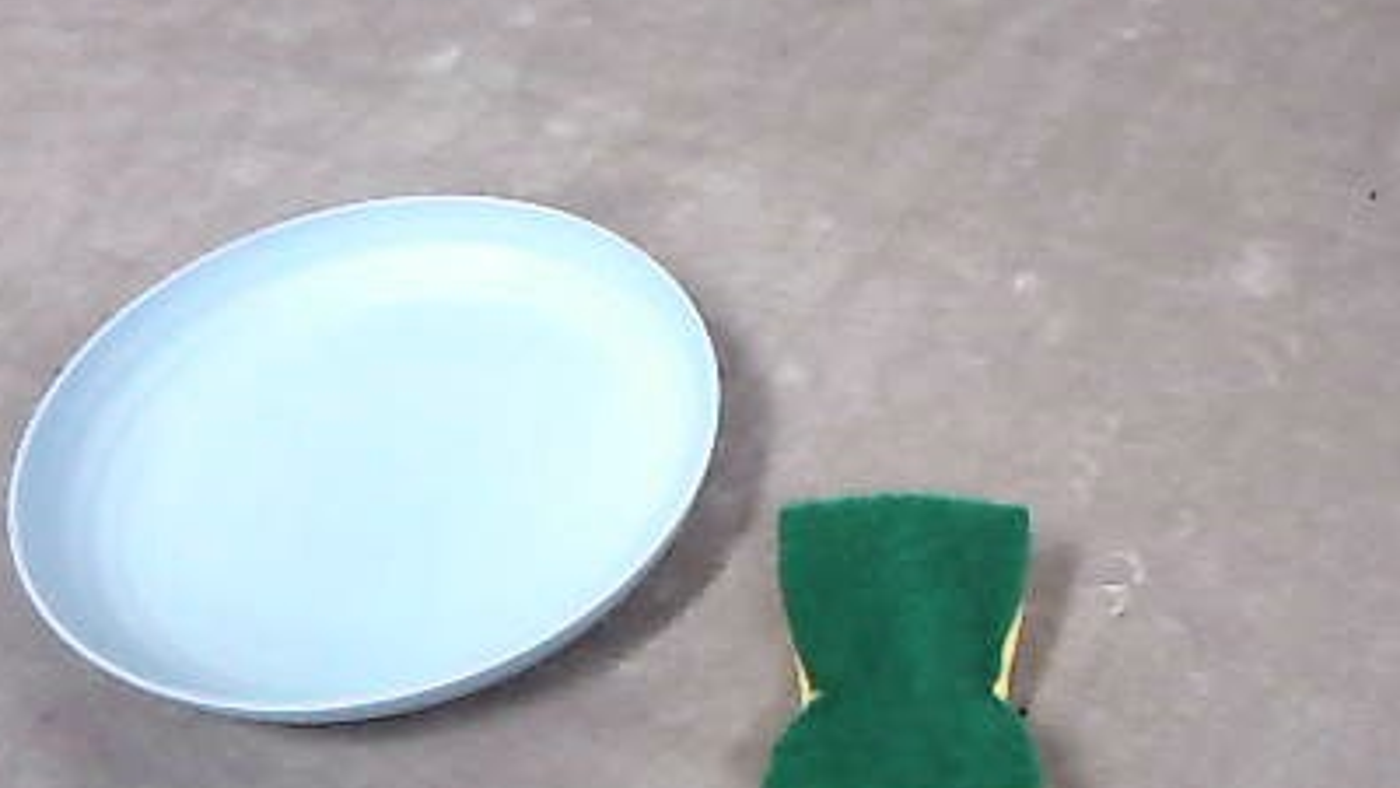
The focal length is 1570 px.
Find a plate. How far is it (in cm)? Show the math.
Pixel: (369, 453)
Edges: (15, 571), (716, 352)
Apparent span = sqrt((716 - 15)**2 + (571 - 352)**2) = 734 px
True span ~ 20.1 cm
Depth = focal length * true span / apparent span = 1570 * 20.1 / 734 = 43.0 cm
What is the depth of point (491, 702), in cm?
42.5
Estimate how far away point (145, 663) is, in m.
0.419
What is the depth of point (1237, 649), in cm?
42.5
